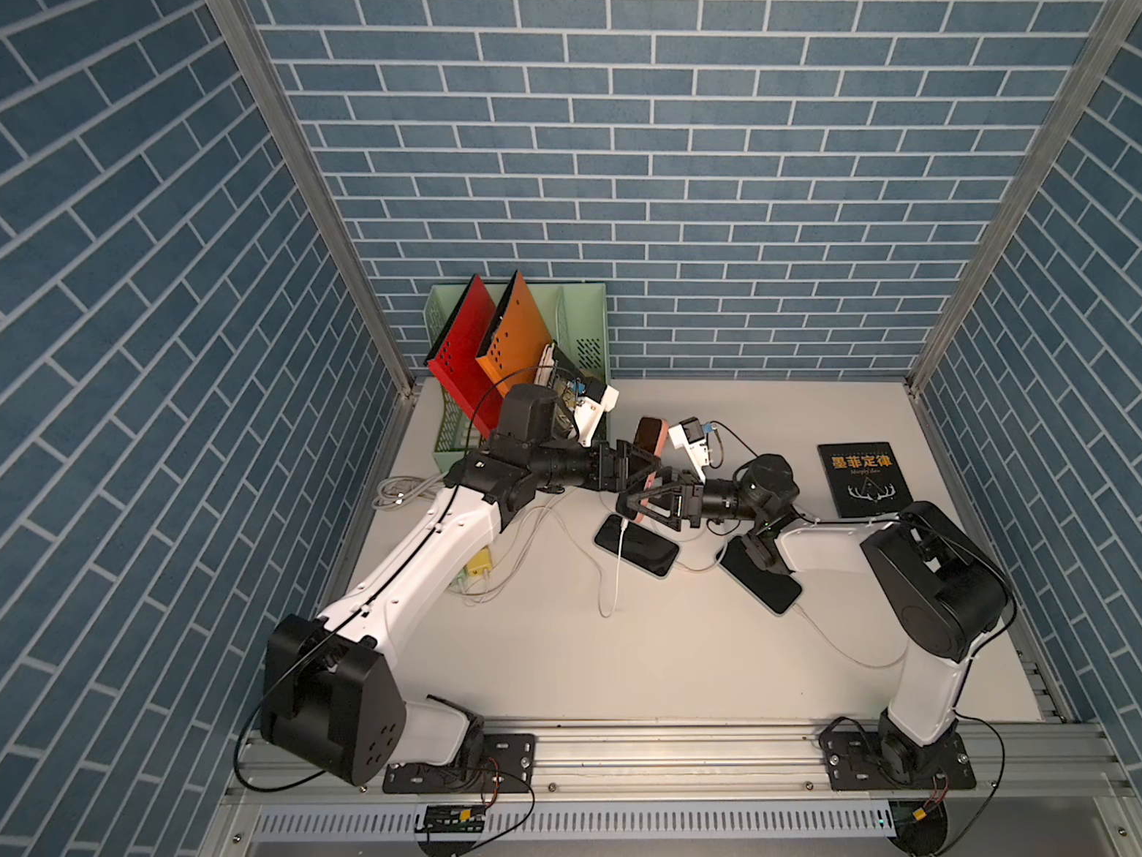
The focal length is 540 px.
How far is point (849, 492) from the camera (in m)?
1.036
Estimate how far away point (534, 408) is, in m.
0.611
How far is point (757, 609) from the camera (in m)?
0.903
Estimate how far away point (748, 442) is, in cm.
86.9
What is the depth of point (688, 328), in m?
1.162
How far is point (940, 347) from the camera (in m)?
1.193
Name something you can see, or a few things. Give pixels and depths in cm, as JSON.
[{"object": "black phone right side", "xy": [779, 590], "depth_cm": 90.8}, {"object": "orange book", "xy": [517, 336], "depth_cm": 90.3}, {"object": "black book with deer", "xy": [863, 477], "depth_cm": 105.5}, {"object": "red book", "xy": [471, 333], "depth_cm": 87.8}, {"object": "green plastic file organizer", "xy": [577, 320], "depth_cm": 107.5}, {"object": "black Moon and Sixpence book", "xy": [568, 378], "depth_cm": 99.9}]
